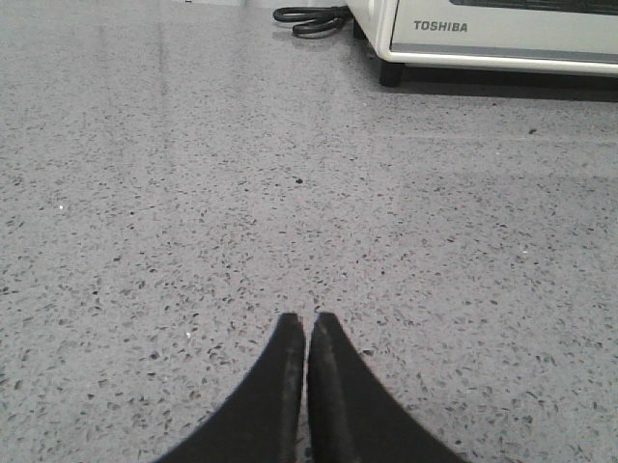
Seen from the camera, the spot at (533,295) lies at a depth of 19.9 cm.
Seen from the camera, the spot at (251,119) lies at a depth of 32.1 cm.
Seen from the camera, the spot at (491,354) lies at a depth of 17.3 cm.
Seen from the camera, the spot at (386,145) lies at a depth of 30.3 cm.
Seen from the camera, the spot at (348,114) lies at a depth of 33.8 cm.
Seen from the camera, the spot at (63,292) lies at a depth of 18.2 cm.
